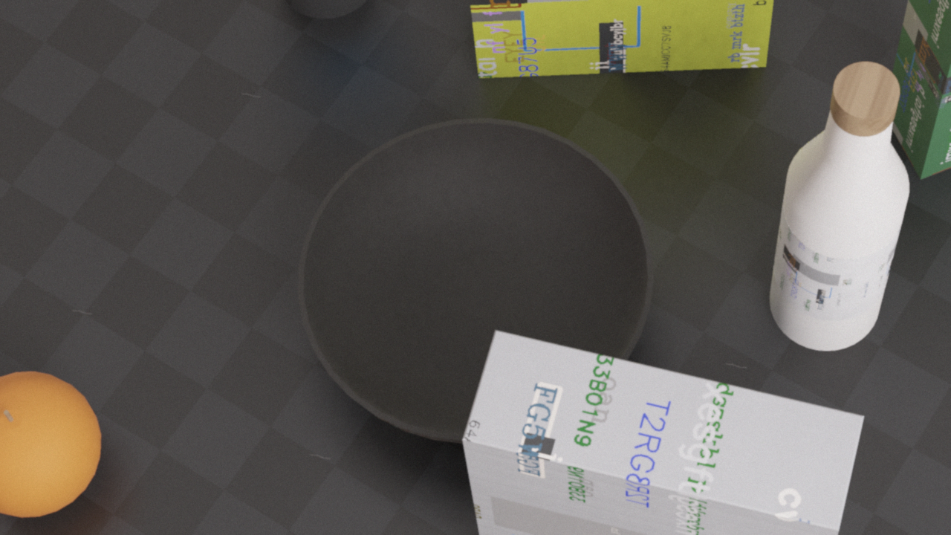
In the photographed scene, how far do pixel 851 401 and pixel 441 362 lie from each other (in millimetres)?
223

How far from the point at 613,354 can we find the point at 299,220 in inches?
8.04

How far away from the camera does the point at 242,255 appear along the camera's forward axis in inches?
49.38

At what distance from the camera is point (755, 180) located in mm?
1255

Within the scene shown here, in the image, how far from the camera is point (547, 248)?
123.8 cm

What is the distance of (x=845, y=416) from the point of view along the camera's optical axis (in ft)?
3.19

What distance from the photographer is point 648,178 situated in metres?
1.26

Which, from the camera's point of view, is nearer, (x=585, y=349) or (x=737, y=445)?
(x=737, y=445)

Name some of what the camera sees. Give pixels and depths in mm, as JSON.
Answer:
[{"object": "bottle", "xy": [841, 216], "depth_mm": 1074}]

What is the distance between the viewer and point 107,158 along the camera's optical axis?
1286 mm

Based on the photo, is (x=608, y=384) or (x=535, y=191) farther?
(x=535, y=191)

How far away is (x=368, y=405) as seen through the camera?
1.15 metres

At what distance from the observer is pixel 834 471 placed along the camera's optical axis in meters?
0.96

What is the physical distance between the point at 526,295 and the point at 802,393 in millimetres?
160

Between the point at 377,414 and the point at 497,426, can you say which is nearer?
the point at 497,426

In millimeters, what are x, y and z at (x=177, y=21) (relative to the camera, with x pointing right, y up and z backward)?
(-178, 146, -1323)

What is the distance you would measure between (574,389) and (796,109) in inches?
13.85

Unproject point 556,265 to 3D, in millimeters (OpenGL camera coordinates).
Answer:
(45, 1, -1234)
